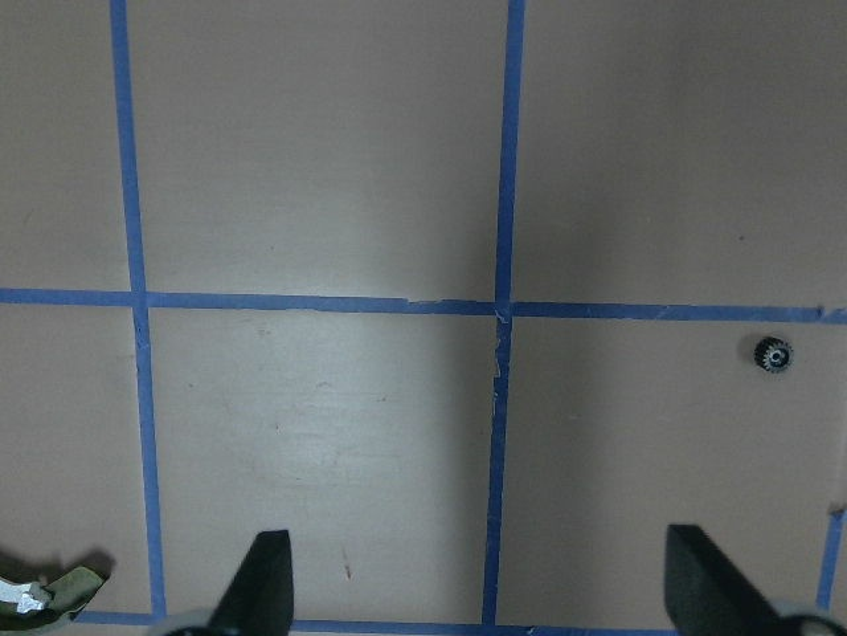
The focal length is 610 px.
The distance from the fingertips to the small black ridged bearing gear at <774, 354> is 32.6 centimeters.
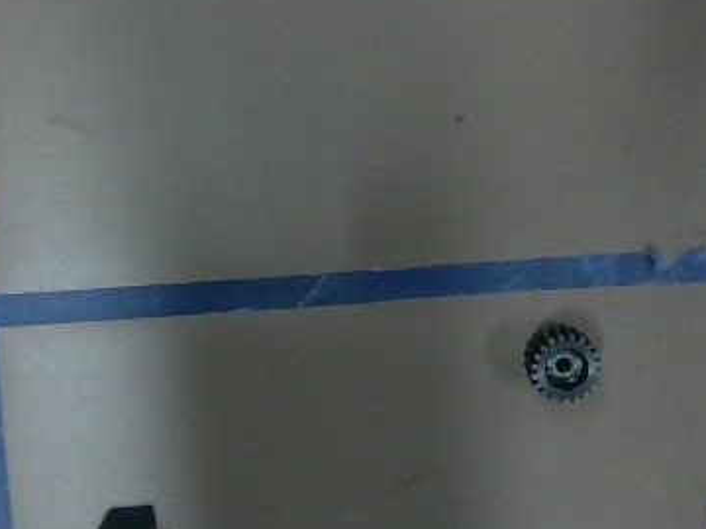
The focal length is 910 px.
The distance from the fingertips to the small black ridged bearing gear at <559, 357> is 10.9 centimeters.
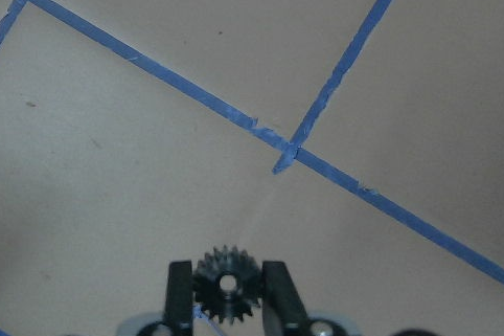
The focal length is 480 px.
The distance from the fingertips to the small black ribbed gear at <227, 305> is 1.7 centimeters.
